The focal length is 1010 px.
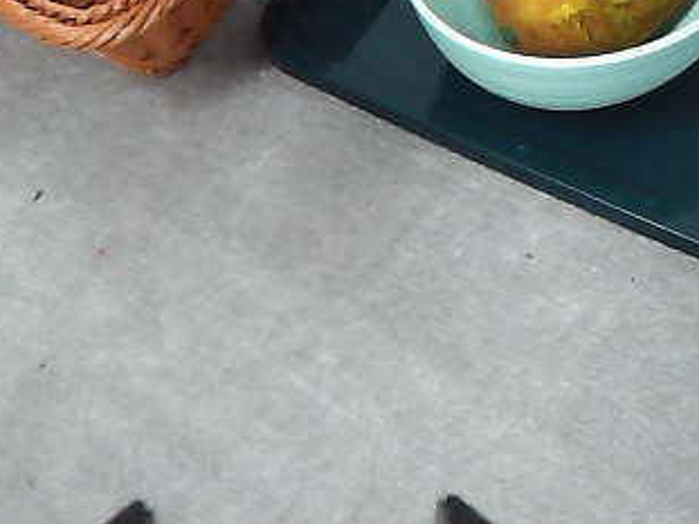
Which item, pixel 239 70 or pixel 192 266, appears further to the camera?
pixel 239 70

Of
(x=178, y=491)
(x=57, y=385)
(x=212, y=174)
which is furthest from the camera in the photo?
(x=212, y=174)

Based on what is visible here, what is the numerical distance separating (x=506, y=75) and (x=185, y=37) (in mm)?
141

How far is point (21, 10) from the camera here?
369mm

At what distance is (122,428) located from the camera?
0.349 m

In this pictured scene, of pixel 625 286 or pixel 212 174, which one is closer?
pixel 625 286

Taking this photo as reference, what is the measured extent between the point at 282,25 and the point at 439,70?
71 mm

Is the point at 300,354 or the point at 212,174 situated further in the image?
the point at 212,174

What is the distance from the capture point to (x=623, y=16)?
0.347 metres

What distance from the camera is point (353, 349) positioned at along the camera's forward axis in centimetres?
34.8

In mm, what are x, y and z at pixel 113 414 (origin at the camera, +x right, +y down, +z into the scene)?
(-83, 54, 353)

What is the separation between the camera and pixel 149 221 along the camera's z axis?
0.390 metres

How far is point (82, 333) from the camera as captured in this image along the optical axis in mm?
372

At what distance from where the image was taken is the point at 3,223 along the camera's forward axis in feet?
1.324

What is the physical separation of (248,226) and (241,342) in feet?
0.159

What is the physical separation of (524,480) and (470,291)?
6.8cm

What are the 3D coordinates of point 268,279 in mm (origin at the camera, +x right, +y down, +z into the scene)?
(-29, 7, 367)

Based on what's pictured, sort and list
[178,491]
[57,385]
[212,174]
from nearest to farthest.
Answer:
1. [178,491]
2. [57,385]
3. [212,174]

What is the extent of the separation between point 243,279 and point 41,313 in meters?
0.080

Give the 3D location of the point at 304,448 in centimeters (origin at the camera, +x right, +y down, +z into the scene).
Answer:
(-1.5, 6.2, 33.4)

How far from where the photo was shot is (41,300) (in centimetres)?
38.2

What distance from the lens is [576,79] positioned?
327mm

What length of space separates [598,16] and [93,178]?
201 mm
